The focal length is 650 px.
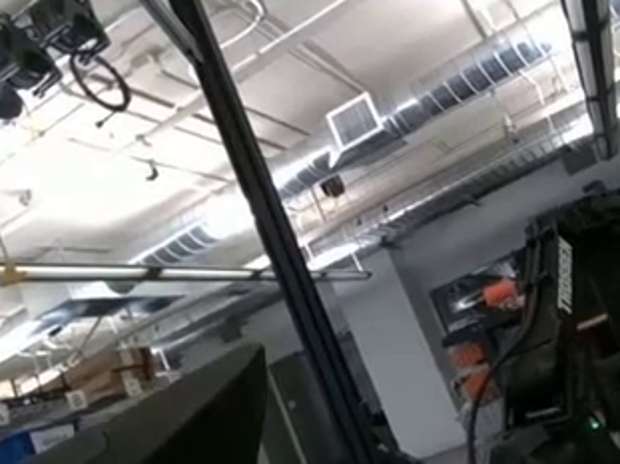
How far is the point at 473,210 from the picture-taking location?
4464mm

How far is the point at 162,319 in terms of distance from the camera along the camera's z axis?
15.672 feet

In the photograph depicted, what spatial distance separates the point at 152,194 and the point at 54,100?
1037 mm

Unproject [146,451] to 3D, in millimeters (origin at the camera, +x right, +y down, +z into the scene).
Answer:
(-17, 23, 70)

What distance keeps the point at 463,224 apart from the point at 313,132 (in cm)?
126.8

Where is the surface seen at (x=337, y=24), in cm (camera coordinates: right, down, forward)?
(14.7, -100.4, 319.0)

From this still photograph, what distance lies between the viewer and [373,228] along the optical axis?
4.624 m

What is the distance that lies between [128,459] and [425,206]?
14.809 feet

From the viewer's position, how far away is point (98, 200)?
3853 millimetres

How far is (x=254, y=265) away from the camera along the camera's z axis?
4747 mm

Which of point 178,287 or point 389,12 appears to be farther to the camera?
point 178,287

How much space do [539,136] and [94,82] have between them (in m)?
2.855

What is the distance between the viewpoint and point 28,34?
8.011 ft

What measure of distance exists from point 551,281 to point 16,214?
357.7cm

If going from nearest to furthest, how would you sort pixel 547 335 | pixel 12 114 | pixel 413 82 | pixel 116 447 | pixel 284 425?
pixel 116 447
pixel 547 335
pixel 12 114
pixel 413 82
pixel 284 425

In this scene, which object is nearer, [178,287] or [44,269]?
[44,269]

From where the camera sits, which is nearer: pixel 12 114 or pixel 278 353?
pixel 12 114

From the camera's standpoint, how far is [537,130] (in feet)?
14.241

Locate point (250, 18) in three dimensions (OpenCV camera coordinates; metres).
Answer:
(-0.252, -0.946, 2.971)

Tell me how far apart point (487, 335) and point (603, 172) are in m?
2.182

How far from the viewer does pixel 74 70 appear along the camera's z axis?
264.6cm

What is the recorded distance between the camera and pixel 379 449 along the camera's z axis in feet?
2.452

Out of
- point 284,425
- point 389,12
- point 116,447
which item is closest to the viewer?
point 116,447
